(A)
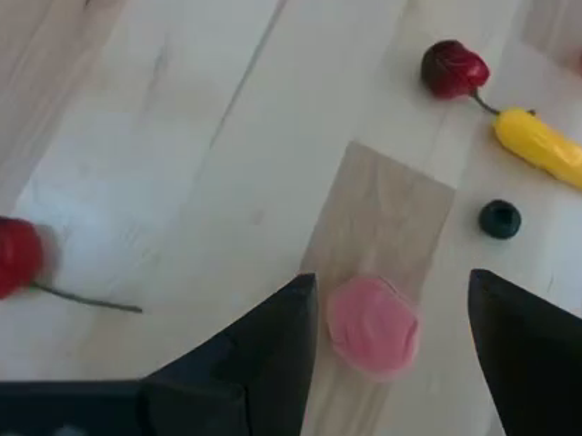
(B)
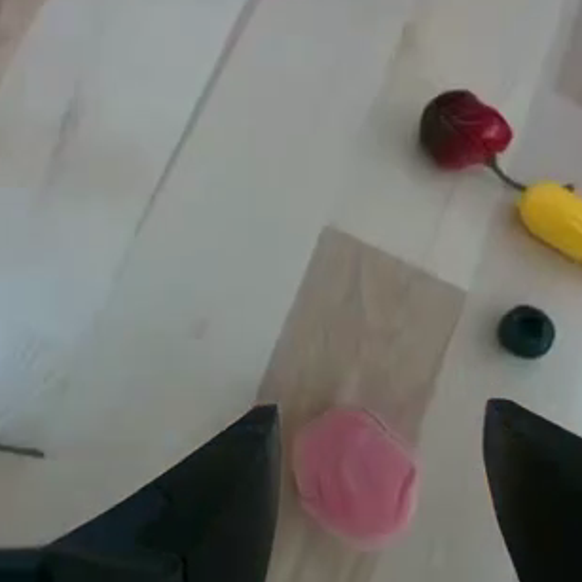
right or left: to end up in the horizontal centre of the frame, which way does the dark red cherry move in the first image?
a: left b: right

a

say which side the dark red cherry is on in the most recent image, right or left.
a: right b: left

a

